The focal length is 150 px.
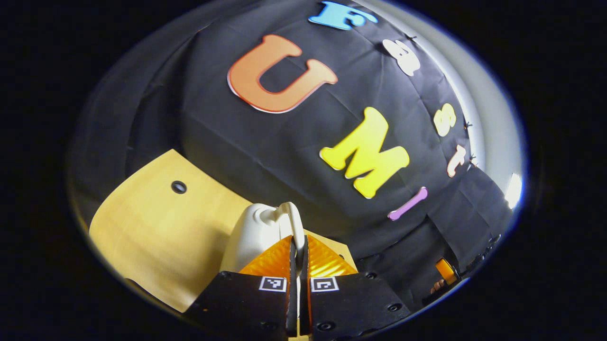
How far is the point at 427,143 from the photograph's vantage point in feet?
1.775

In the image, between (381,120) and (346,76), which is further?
(381,120)

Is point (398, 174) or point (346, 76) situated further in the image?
point (398, 174)

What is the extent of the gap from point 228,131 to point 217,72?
0.231 meters

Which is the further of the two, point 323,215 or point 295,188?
point 323,215

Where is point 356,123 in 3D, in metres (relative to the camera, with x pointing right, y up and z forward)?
(0.181, 0.185, 0.459)

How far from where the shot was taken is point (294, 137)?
1.476ft

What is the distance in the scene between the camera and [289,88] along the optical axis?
0.380 meters

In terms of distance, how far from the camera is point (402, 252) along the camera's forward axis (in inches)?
28.78

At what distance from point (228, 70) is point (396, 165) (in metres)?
0.741

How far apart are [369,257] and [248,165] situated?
1.029 meters

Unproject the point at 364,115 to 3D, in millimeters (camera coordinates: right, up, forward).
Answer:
(209, 220, 448)

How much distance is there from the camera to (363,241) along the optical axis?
783 mm

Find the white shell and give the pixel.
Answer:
(249, 237)

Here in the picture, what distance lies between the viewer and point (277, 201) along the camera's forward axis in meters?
0.551

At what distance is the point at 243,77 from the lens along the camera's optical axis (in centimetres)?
33.6

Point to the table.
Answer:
(151, 237)

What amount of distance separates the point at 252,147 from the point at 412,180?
0.737 meters

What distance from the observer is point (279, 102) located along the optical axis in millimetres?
394
